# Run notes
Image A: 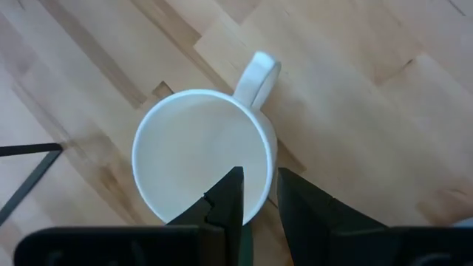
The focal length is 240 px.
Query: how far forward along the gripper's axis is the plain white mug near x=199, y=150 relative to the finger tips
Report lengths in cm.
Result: 6.8
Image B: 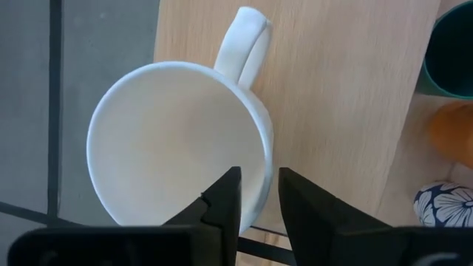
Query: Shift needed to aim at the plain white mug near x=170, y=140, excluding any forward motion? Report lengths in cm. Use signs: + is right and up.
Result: [-5.3, +0.2]
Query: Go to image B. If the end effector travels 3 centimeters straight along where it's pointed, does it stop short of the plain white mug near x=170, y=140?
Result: Yes.
